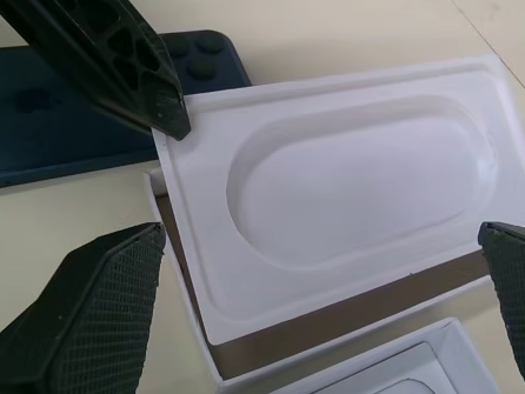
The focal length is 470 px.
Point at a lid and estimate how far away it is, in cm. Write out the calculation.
Location: (324, 189)
Endpoints: (312, 80), (383, 285)
Size in pixels = √((383 - 312)² + (285 - 80)²) = 217 px
True size ≈ 7.7 cm
Depth = focal length × true size / size in pixels = 470 × 7.7 / 217 = 16.7 cm
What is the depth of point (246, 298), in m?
0.15
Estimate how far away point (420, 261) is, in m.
0.17
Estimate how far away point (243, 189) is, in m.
0.16
